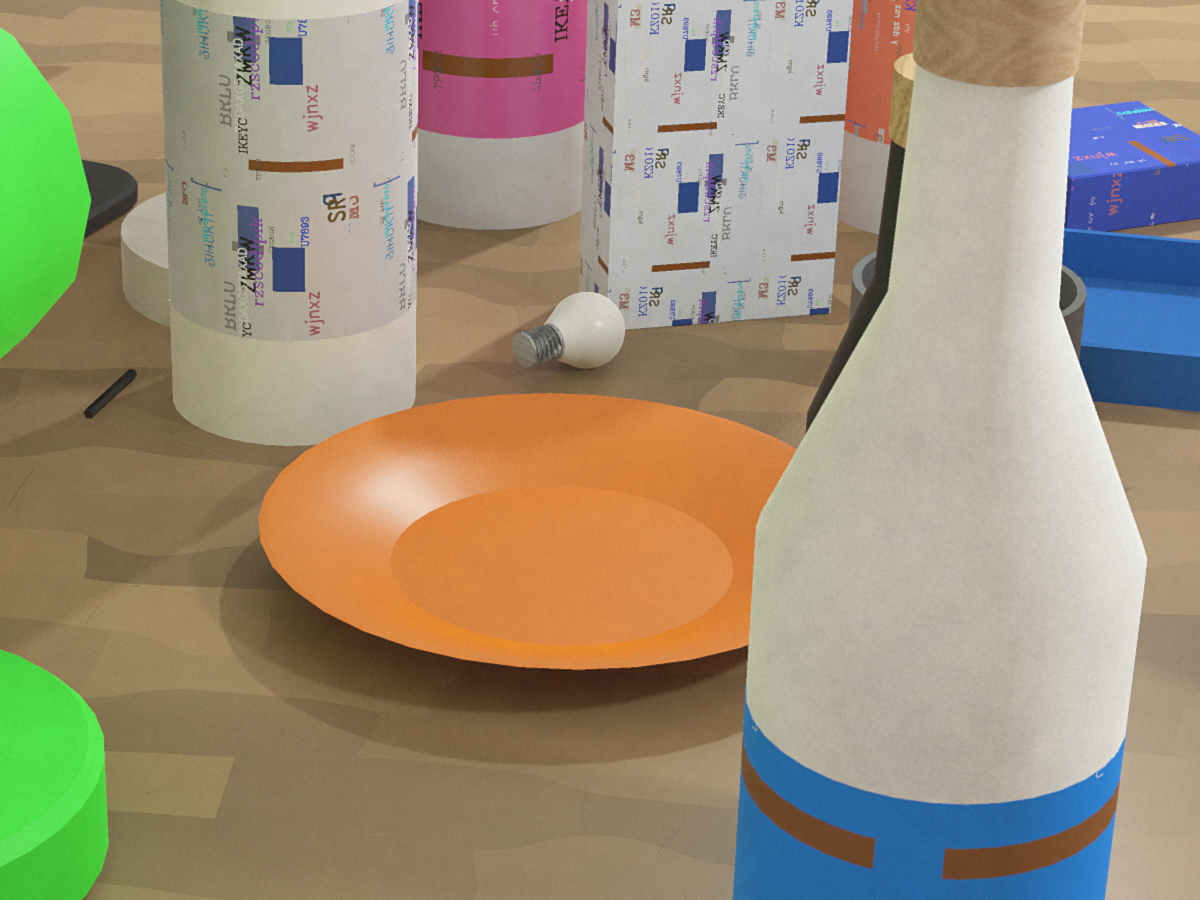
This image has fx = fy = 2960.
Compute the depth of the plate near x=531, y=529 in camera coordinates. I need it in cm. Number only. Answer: 97.7
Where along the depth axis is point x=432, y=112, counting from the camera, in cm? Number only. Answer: 121.7
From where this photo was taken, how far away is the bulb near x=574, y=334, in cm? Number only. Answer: 108.8
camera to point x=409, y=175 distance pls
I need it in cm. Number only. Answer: 102.8
